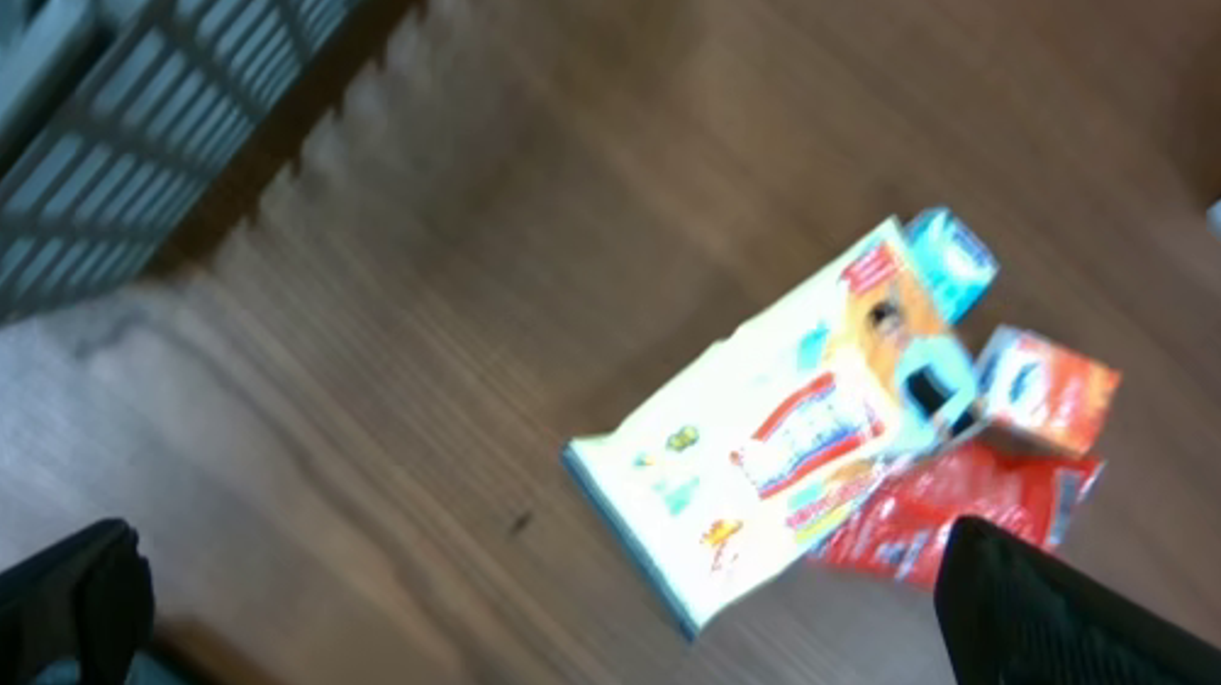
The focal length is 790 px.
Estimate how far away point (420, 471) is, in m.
0.44
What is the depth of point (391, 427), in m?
0.44
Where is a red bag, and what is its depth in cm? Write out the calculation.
Location: (1022, 491)
Edge pixels: (815, 557), (1103, 465)
Size in the image = sqrt((1103 - 815)^2 + (557 - 465)^2) = 302 px
Physical size: about 18.3 cm
Depth = focal length * physical size / size in the image = 790 * 18.3 / 302 = 47.9 cm
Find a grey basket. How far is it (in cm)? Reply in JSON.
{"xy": [37, 181], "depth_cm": 21.4}
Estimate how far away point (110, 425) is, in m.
0.42
